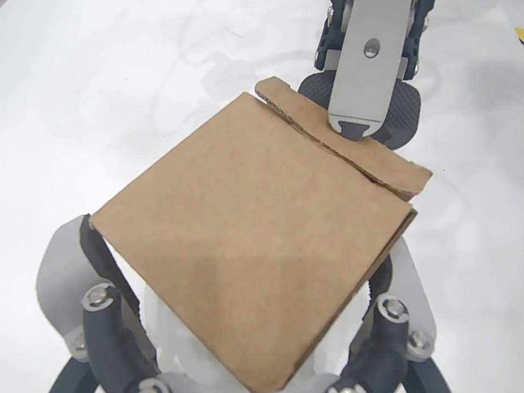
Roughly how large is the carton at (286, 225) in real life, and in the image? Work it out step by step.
True span ≈ 8.4 cm
Edges: (196, 129), (353, 296)
Span in the image = √((353 - 196)² + (296 - 129)²) = 229 px
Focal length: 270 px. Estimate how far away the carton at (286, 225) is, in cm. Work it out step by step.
Depth = focal length × true span / span in the image = 270 × 8.4 / 229 = 9.9 cm
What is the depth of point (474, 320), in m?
0.149
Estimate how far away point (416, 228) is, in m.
0.173
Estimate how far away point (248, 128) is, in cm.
10.6
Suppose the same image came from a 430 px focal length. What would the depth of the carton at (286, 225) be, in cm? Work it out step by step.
Depth = focal length × true span / span in the image = 430 × 8.4 / 229 = 15.8 cm
